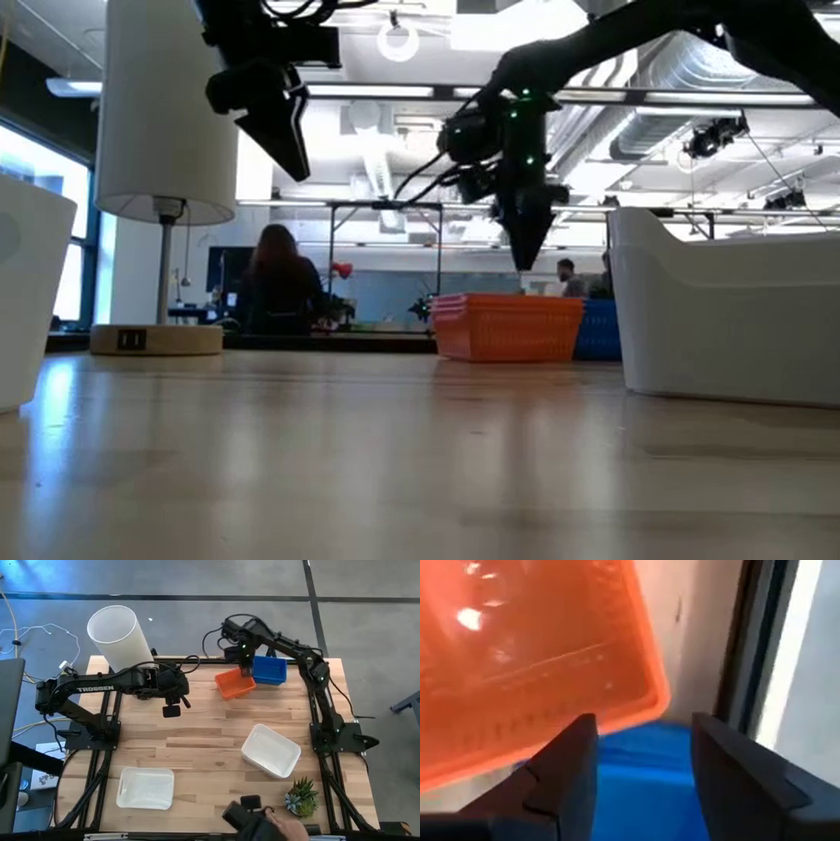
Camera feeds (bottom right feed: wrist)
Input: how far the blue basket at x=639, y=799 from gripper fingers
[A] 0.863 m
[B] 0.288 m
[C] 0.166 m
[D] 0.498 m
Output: C
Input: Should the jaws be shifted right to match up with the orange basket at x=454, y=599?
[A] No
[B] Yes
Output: A
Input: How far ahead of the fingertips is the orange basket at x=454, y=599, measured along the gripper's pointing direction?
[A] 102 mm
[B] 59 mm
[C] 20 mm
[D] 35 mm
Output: A
